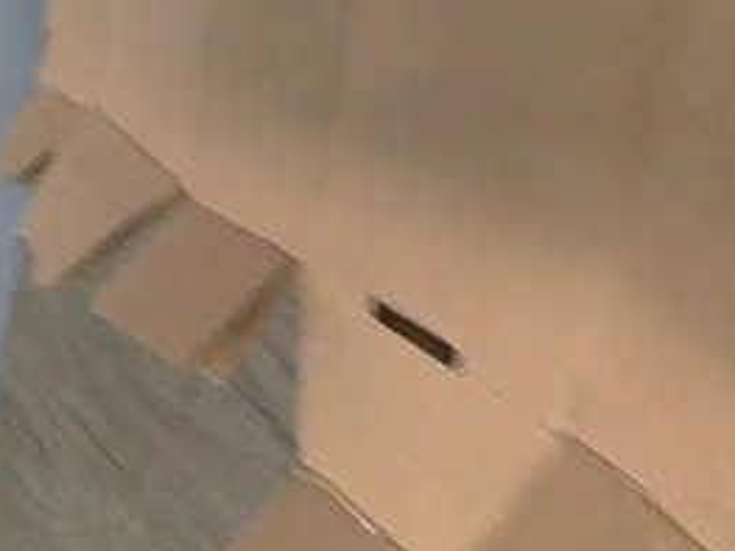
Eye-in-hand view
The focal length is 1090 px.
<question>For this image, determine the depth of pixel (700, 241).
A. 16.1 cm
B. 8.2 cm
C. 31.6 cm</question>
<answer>A.</answer>
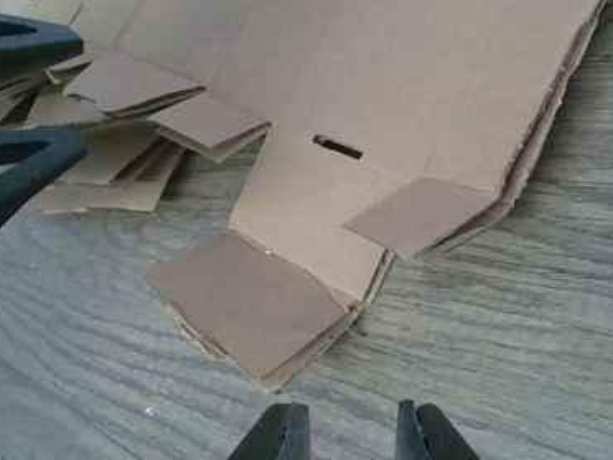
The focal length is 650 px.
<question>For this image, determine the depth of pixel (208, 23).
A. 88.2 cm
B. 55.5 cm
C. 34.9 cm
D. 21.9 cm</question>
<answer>C.</answer>
